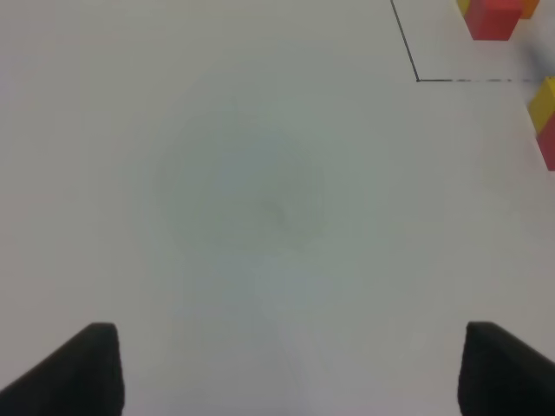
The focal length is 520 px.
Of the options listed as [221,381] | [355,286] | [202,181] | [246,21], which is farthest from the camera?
[246,21]

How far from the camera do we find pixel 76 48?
500 mm

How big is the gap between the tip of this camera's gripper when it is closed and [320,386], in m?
0.222

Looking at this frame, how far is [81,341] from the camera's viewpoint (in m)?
0.106

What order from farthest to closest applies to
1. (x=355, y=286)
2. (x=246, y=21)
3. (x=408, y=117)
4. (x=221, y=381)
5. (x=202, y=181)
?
1. (x=246, y=21)
2. (x=408, y=117)
3. (x=202, y=181)
4. (x=355, y=286)
5. (x=221, y=381)

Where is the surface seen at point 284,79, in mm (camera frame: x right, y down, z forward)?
(2, -124, 495)

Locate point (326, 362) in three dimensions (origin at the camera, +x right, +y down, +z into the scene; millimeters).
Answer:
(28, 97, 339)

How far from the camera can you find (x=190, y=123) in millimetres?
454

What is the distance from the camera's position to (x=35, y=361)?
0.327 meters

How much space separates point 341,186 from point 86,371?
0.341 meters

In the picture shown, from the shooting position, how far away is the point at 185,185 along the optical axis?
414 millimetres

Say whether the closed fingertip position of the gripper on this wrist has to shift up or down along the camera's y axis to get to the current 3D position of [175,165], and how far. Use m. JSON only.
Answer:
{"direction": "up", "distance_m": 0.068}

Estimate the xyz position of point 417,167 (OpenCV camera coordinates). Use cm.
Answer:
(11.3, -3.7, 44.1)

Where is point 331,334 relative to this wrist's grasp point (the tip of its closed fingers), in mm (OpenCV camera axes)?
(29, 52, 226)

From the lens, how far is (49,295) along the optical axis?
352 mm

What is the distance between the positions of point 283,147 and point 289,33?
0.510 ft

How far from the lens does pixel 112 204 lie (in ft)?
1.310

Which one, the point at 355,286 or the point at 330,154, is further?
the point at 330,154

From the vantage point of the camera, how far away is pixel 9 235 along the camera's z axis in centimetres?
37.8

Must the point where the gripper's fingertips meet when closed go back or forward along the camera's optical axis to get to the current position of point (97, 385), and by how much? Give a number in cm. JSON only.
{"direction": "back", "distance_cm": 2.2}

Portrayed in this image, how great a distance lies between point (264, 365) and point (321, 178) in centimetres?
16.2

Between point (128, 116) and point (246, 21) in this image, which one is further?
point (246, 21)

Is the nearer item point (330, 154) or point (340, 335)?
point (340, 335)

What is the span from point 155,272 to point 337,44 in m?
0.301

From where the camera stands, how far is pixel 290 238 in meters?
0.392

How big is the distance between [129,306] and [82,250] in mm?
58

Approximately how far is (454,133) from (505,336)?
38.6 centimetres
